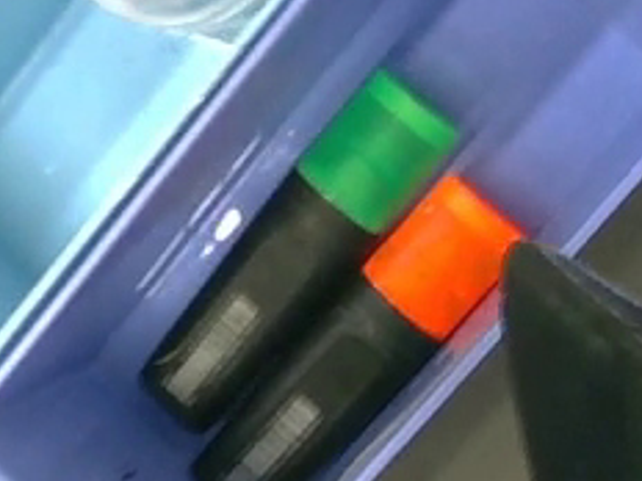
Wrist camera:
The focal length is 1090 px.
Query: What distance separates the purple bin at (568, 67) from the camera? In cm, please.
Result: 27.1 cm.
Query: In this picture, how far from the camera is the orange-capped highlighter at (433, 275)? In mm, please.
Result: 265 mm.
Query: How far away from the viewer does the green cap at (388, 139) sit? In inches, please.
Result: 10.5 in.
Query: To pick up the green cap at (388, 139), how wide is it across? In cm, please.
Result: 3.4 cm.
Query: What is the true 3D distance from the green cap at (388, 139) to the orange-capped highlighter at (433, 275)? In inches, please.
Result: 1.4 in.
